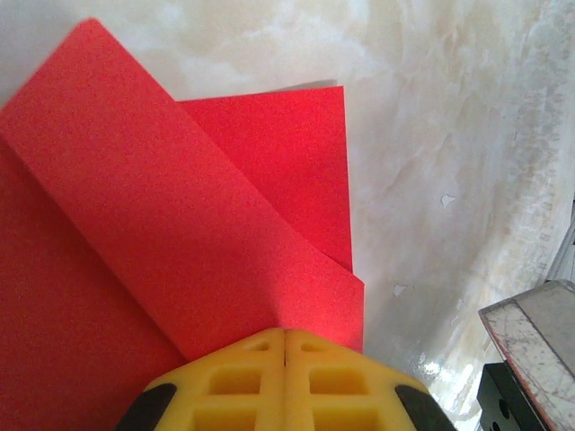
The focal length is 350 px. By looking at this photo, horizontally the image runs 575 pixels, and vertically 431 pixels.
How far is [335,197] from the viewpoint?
0.097 meters

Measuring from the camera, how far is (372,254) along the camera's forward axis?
0.125 m

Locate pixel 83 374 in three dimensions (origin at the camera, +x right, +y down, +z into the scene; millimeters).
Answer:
(-35, 28, 61)

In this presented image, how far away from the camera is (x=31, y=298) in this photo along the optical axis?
0.179ft

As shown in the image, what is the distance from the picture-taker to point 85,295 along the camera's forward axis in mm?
60

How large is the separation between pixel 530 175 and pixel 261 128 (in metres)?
0.291

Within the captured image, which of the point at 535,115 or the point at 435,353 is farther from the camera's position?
the point at 535,115

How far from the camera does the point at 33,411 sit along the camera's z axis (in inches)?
2.26

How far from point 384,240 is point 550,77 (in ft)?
0.863

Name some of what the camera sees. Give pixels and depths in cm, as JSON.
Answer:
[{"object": "paper", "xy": [181, 225], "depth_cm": 6.8}]

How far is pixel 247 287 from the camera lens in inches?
3.20

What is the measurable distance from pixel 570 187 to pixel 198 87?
559 mm

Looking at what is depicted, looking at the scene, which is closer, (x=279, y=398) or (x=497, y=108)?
(x=279, y=398)

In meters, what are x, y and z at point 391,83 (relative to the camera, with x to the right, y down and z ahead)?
(0.036, -0.045, 0.117)

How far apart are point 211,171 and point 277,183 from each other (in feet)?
0.059

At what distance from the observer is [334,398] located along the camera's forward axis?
0.060 m

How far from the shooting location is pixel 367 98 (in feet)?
0.355

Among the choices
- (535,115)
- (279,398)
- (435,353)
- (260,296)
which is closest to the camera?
(279,398)
